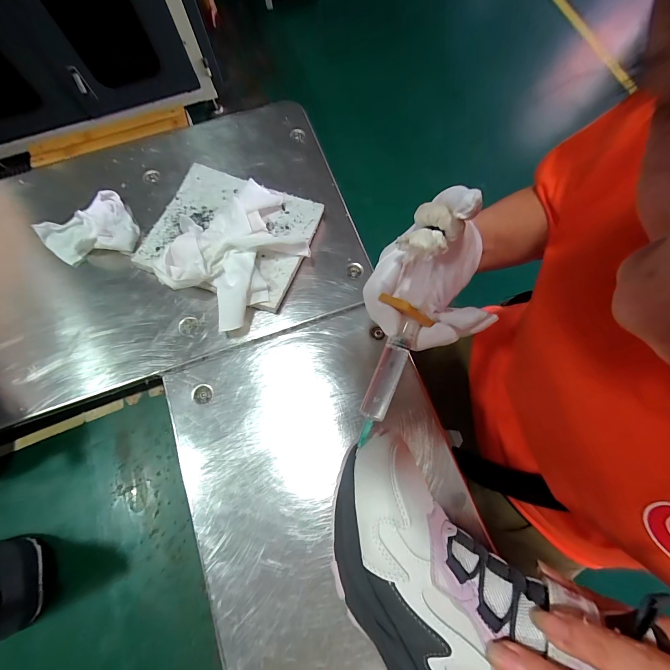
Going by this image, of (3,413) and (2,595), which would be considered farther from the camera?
(3,413)

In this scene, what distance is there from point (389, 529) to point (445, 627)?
53 mm

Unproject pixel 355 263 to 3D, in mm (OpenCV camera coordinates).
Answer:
(22, -77, 344)

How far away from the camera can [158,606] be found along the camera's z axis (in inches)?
11.48

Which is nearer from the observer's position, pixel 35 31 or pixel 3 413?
pixel 3 413

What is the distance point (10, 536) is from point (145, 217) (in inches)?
13.61

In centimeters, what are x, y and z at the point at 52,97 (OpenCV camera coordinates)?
(-102.2, -85.9, 115.7)

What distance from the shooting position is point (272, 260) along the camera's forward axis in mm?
327

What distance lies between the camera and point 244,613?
26.0 centimetres

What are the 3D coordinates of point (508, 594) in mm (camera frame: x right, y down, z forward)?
(95, 141, 174)

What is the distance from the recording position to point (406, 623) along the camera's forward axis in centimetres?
17.7

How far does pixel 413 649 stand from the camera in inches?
6.91

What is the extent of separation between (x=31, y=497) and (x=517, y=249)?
1.797 ft

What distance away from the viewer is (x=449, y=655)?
166mm

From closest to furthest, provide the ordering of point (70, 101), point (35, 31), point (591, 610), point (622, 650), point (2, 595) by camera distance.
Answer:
1. point (622, 650)
2. point (591, 610)
3. point (2, 595)
4. point (35, 31)
5. point (70, 101)

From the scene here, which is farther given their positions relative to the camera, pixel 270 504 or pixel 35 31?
pixel 35 31

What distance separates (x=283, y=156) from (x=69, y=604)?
1.658 ft

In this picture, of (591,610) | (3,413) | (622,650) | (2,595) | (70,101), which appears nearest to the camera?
(622,650)

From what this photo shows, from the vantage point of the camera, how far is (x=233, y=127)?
39.6 centimetres

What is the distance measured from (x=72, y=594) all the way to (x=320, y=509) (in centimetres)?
24.5

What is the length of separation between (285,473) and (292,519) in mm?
37

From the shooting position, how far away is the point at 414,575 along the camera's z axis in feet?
0.58

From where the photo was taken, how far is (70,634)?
0.947 ft
